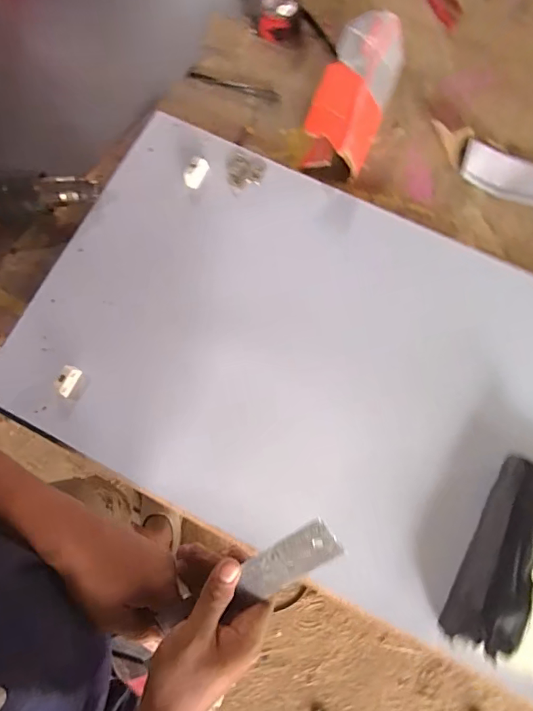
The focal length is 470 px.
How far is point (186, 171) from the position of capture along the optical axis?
676 mm

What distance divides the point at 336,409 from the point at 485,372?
19.2cm

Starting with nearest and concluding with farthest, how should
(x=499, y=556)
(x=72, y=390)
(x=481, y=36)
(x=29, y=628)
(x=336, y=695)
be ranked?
(x=29, y=628), (x=499, y=556), (x=72, y=390), (x=481, y=36), (x=336, y=695)

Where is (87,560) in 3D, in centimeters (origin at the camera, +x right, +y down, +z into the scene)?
(-15.2, 17.5, 39.0)

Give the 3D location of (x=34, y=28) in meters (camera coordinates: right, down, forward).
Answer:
(-0.381, -0.533, 0.845)

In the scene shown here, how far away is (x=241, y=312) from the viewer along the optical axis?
25.23 inches

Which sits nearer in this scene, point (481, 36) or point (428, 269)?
point (428, 269)

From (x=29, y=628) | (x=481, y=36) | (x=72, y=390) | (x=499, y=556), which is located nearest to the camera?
(x=29, y=628)

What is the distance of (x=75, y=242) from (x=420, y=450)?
53.7 cm

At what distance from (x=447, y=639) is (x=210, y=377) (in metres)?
0.408

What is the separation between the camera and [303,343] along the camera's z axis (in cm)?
62.0

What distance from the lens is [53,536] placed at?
1.273 feet

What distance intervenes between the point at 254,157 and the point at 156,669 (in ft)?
2.034

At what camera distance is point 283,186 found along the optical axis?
0.675 metres

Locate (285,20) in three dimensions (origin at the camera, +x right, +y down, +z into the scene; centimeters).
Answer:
(2.9, -49.7, 76.3)

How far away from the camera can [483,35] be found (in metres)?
0.761

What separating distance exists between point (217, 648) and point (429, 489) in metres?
0.334

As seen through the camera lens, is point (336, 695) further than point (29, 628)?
Yes

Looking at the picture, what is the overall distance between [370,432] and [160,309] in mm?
324

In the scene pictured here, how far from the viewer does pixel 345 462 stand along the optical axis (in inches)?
23.63

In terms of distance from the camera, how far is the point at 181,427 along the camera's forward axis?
60.5 cm

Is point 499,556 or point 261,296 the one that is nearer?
point 499,556

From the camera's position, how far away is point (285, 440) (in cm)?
60.8
